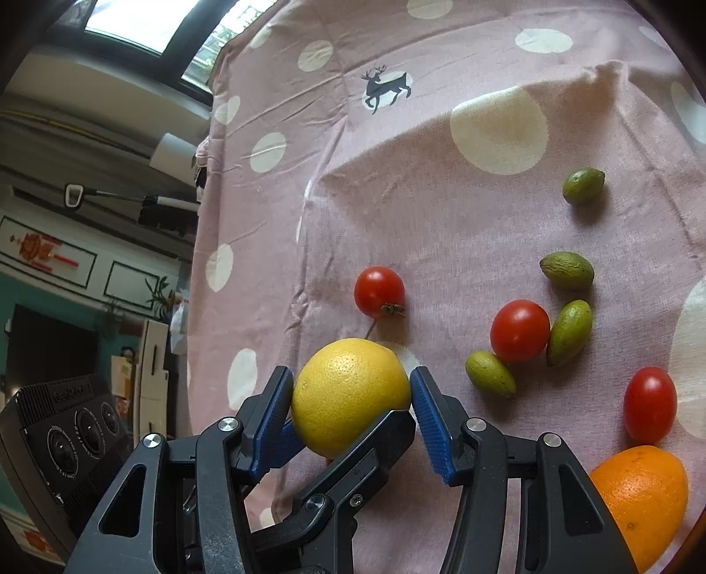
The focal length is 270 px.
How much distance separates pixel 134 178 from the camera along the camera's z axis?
96.3cm

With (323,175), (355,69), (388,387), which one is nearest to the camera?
(388,387)

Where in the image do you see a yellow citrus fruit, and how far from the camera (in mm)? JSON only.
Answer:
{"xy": [351, 398], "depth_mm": 98}

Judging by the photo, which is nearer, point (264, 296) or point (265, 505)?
point (265, 505)

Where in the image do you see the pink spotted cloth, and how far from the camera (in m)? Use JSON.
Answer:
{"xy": [441, 199], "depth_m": 0.161}

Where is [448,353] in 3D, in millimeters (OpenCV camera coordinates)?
(53, 28, 141)

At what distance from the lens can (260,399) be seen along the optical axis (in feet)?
0.299

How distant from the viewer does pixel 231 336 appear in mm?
312

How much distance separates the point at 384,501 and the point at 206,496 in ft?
0.404

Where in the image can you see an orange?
(640, 499)

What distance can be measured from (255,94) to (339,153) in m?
0.296

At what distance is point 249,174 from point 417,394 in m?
0.387

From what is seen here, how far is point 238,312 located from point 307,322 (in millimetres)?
164

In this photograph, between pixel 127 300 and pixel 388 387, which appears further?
pixel 127 300

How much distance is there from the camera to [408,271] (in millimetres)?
171

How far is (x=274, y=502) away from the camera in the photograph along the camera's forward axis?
0.146 metres

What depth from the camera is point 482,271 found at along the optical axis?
0.139 m

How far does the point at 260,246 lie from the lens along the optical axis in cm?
31.6

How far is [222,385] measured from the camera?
29.7 cm

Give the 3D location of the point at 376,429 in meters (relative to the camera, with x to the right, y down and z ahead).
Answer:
(0.009, 0.043, 0.085)
